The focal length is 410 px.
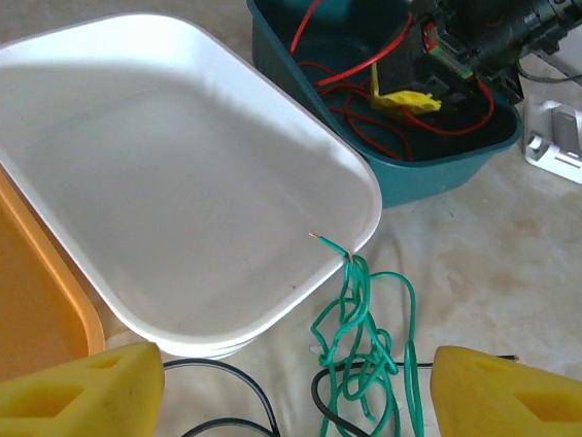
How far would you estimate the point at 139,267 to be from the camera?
0.249 meters

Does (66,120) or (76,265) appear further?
(66,120)

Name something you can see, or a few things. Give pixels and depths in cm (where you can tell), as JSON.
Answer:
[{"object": "black cable", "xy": [224, 362]}, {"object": "white tray", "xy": [126, 153], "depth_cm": 29.7}, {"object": "dark teal tray", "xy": [435, 171], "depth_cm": 26.9}, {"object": "green cable", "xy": [357, 328]}]

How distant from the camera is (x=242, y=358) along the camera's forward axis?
9.09 inches

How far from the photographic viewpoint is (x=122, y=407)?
0.075m

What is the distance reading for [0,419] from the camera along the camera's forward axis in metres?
0.061

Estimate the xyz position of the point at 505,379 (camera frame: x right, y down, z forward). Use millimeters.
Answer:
(39, 30, 73)

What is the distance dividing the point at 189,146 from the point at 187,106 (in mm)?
43

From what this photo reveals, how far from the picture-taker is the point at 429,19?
250 mm

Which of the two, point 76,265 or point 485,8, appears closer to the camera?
point 76,265

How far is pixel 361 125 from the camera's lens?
0.366 meters

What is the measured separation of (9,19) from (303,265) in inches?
13.94

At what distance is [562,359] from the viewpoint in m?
0.266

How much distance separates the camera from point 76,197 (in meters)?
0.268

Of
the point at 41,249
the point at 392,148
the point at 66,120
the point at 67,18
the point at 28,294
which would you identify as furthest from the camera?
the point at 67,18

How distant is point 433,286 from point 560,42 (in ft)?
1.587

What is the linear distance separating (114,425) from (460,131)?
13.61 inches

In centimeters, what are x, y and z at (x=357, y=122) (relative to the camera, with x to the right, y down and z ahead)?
(6.1, -8.7, 36.7)
